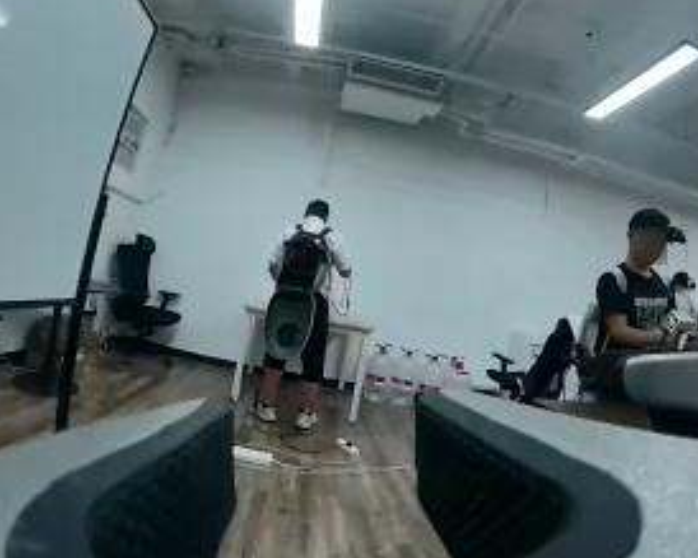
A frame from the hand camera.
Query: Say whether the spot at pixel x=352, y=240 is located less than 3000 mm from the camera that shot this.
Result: no
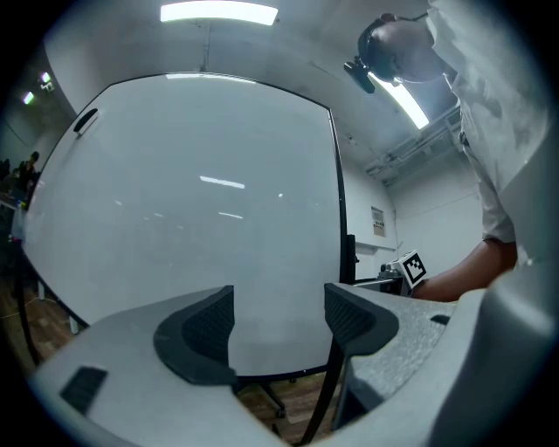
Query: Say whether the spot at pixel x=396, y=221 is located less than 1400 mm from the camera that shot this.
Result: no
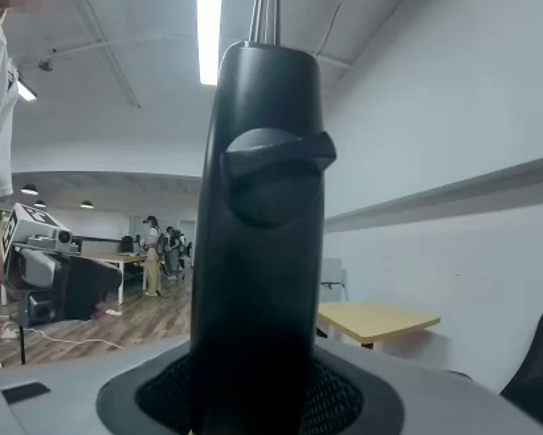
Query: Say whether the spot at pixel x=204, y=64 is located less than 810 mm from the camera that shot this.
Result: no
